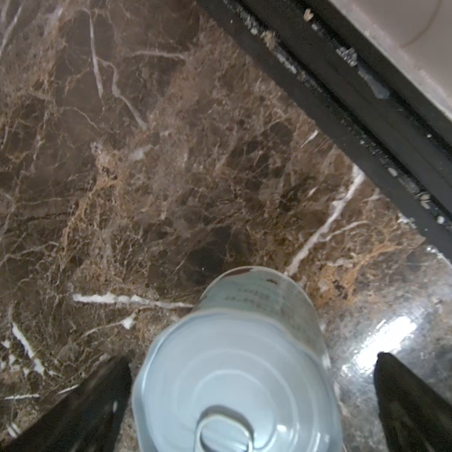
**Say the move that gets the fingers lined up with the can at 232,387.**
0.006 metres to the left, then 0.001 metres down.

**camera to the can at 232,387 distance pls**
0.089 metres.

